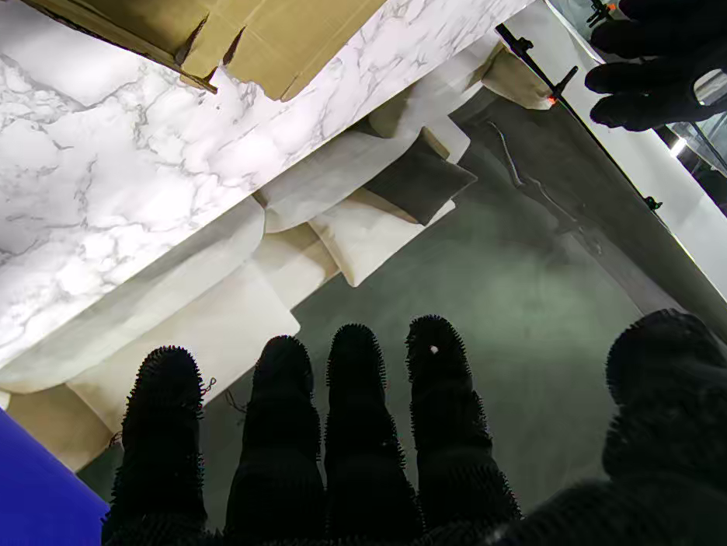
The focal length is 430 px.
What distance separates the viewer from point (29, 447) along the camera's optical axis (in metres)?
0.183

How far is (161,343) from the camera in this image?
0.642 m

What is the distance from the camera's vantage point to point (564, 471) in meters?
0.818

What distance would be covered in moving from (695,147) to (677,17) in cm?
208.2

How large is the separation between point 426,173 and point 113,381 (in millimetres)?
691

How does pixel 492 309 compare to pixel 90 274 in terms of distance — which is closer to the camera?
pixel 90 274

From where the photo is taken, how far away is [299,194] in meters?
0.773

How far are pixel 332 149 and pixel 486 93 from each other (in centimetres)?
52.3

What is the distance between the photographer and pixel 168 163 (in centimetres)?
30.2

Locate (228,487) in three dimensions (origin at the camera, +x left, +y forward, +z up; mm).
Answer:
(191, 598, -304)

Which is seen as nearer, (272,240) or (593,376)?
(272,240)

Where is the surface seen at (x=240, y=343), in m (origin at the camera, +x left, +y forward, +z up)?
(0.196, 0.676, -0.112)

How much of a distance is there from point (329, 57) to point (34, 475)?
33.4 centimetres

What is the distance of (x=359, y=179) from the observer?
2.724 feet

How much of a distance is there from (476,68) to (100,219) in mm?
1023

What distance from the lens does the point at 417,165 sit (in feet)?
3.017

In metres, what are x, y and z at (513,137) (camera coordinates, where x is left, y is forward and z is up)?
(-0.380, 1.075, 0.343)

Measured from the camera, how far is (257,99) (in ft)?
1.057

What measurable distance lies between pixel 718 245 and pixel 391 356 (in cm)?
194.9

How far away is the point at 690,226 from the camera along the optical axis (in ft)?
6.130

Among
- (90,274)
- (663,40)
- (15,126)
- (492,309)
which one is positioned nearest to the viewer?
(15,126)

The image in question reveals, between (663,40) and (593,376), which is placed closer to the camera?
(663,40)

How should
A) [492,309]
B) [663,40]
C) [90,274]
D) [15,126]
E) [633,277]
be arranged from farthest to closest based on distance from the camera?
[633,277] > [492,309] > [90,274] > [663,40] > [15,126]
